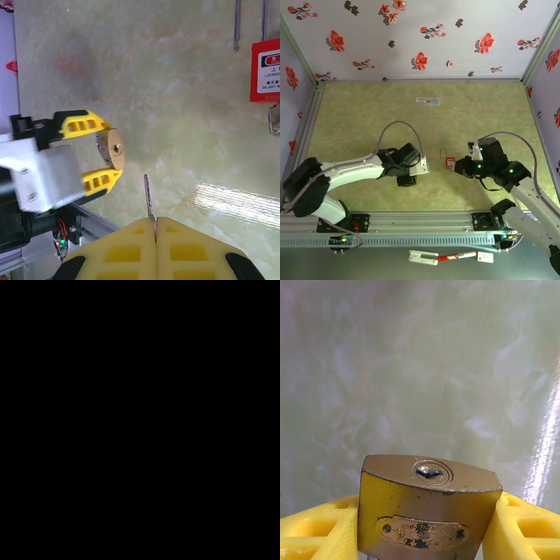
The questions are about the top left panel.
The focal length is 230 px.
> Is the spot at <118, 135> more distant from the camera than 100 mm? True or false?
true
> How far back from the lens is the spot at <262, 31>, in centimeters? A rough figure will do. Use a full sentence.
The z-distance from the camera to the spot at <262, 31> is 18 cm.
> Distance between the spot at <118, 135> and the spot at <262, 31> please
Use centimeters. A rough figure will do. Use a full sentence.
The distance separating the spot at <118, 135> and the spot at <262, 31> is roughly 17 cm.
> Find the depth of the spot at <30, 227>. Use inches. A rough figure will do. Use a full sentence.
From where the picture was taken, the spot at <30, 227> is about 18 in away.
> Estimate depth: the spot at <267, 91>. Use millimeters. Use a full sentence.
Relative to the camera, the spot at <267, 91> sits at a depth of 164 mm.
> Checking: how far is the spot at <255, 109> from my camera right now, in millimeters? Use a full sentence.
In this image, the depth of the spot at <255, 109> is roughly 191 mm.
